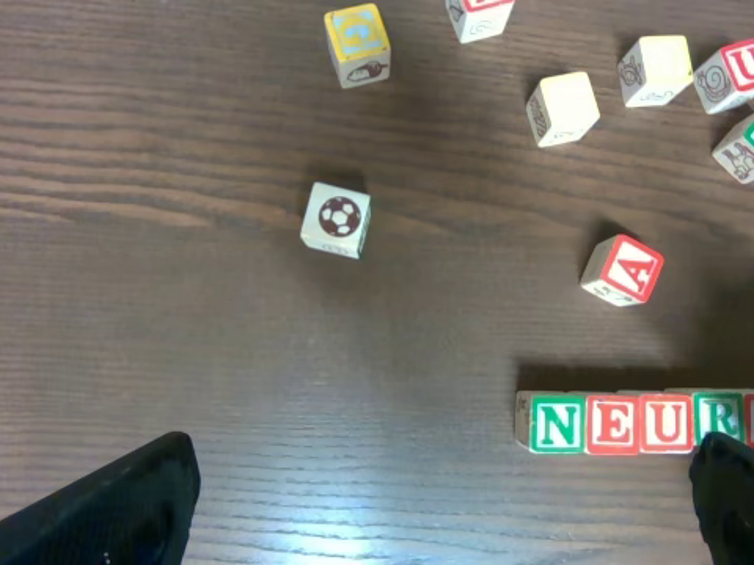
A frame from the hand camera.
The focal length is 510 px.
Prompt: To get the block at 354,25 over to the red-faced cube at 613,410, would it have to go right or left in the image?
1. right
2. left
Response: 1

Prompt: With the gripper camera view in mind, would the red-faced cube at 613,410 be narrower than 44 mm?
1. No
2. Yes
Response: 2

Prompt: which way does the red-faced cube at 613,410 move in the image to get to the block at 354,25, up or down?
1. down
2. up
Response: 2

